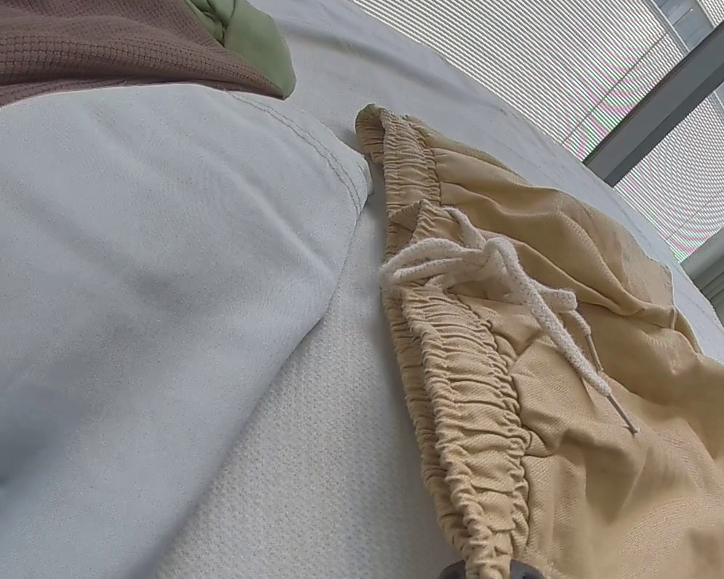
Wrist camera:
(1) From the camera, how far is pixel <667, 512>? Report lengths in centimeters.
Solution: Roughly 11.2 centimeters.
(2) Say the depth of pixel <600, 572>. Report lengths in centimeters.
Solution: Roughly 8.8 centimeters.
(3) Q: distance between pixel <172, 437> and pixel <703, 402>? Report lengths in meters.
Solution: Roughly 0.287 meters.
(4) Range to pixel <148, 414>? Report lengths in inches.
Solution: Roughly 3.1 inches.
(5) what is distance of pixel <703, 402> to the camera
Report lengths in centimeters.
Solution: Roughly 17.5 centimeters.
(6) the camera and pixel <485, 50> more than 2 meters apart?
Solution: No.
